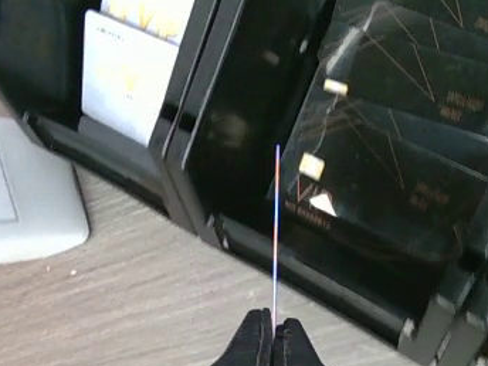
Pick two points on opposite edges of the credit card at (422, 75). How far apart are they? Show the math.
True span ≈ 2.6 cm
Endpoints: (412, 112), (430, 48)
Span in the image = √((430 − 412)² + (112 − 48)²) = 66 px
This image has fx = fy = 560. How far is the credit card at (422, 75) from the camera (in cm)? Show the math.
Distance from the camera = focal length × true span / span in the image = 560 × 2.6 / 66 = 22.1 cm
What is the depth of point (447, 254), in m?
0.231
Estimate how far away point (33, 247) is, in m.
0.299
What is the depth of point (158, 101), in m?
0.270
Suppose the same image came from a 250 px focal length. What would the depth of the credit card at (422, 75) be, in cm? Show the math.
Distance from the camera = focal length × true span / span in the image = 250 × 2.6 / 66 = 9.8 cm
